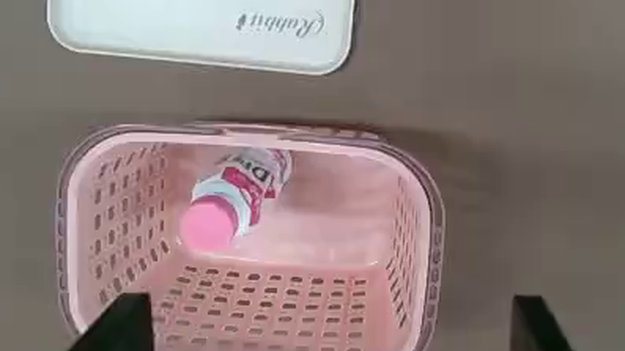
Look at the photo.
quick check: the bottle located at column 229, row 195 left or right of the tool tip From what I can see, left.
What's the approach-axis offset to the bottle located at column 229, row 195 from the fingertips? Approx. 29.3 cm.
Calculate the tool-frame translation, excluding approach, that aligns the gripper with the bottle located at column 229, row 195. It's 10.0 cm left and 5.4 cm down in the gripper's frame.
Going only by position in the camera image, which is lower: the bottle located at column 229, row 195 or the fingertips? The fingertips are lower in the camera image.
